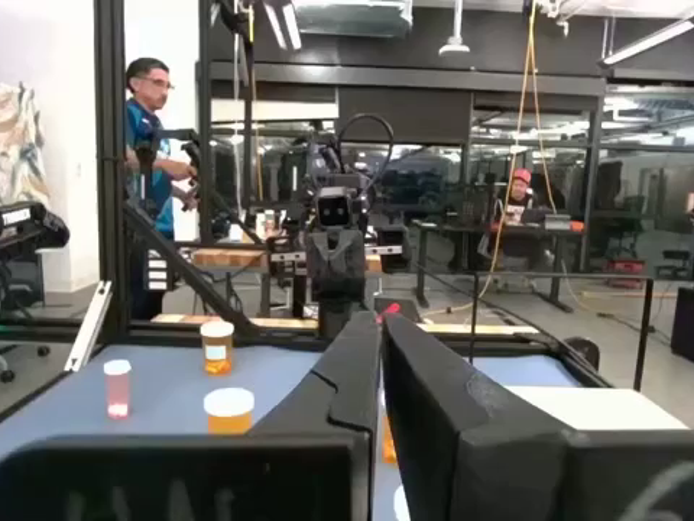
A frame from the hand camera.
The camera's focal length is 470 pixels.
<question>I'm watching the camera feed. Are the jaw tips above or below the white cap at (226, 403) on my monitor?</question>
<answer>Above</answer>
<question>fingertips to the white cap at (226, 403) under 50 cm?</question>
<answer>Yep</answer>
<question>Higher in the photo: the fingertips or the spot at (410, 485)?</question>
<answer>The fingertips</answer>
